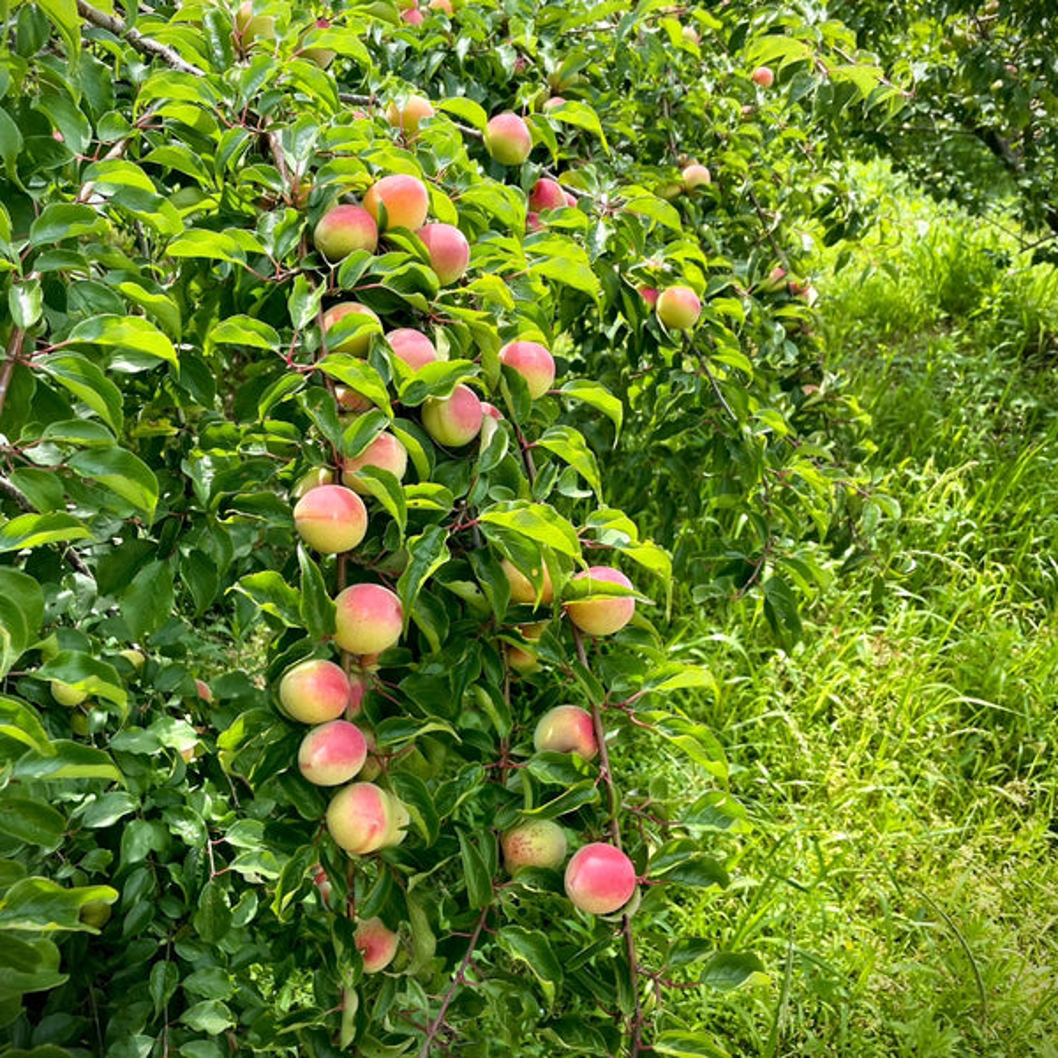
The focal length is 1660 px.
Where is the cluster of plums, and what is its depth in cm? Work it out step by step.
Pixel: (378, 605)
Edges: (392, 958), (406, 104)
Apparent size = √((406 - 392)² + (958 - 104)²) = 854 px
Physical size ≈ 52.0 cm
Depth = focal length · physical size / apparent size = 1660 · 52.0 / 854 = 101.1 cm
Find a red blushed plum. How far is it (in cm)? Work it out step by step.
Pixel: (360, 817)
Edges: (355, 854), (365, 783)
Apparent size = √((365 - 355)² + (854 - 783)²) = 72 px
Physical size ≈ 4.2 cm
Depth = focal length · physical size / apparent size = 1660 · 4.2 / 72 = 96.8 cm
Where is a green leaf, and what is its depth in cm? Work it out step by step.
Pixel: (126, 337)
Edges: (76, 327), (175, 350)
Apparent size = √((175 - 76)² + (350 - 327)²) = 102 px
Physical size ≈ 6.0 cm
Depth = focal length · physical size / apparent size = 1660 · 6.0 / 102 = 97.6 cm
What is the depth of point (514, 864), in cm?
103.6
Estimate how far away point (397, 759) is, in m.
1.029
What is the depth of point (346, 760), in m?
0.983
